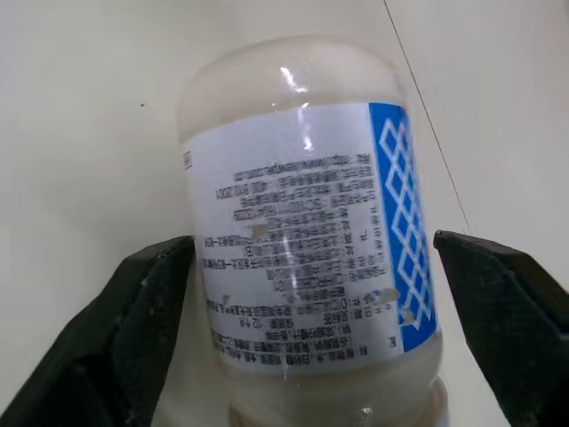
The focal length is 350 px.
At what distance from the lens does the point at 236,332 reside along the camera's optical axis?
0.073 meters

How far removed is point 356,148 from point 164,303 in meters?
0.053

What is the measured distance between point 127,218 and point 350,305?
6.5 cm

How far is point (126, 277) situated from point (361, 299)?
47 mm

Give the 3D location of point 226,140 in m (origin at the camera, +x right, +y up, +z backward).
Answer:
(-0.011, 0.015, -0.071)

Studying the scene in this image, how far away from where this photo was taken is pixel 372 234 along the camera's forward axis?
74 millimetres

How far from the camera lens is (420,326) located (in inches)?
3.12

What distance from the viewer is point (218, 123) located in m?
0.072

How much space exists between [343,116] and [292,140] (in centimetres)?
1.4

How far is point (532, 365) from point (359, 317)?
0.105 feet

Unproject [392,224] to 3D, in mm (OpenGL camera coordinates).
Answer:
(24, -3, -76)

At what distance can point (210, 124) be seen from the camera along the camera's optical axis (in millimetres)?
73

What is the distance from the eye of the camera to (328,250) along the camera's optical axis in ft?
0.216

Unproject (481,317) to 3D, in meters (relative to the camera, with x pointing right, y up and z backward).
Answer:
(0.044, -0.023, -0.076)

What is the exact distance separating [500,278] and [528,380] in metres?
0.019

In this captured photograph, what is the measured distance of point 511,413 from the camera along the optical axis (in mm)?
68

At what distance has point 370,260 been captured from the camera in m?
0.073

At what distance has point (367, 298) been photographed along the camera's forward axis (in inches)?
2.78
